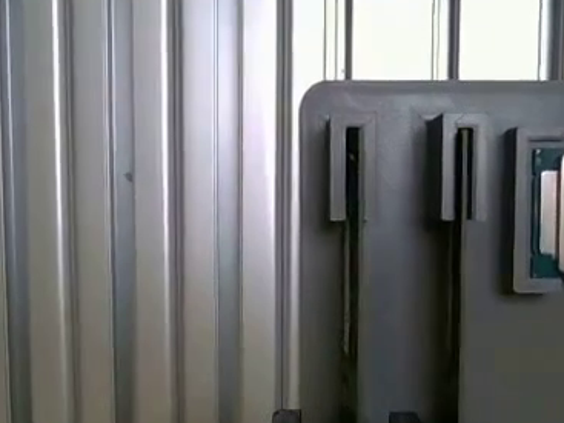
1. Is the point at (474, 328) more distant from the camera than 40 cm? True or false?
false
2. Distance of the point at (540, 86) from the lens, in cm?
21.9
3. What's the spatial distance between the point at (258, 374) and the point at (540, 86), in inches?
5.8
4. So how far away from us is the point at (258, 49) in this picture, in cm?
23.0
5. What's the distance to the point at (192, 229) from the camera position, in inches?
9.0
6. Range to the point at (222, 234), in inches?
9.0
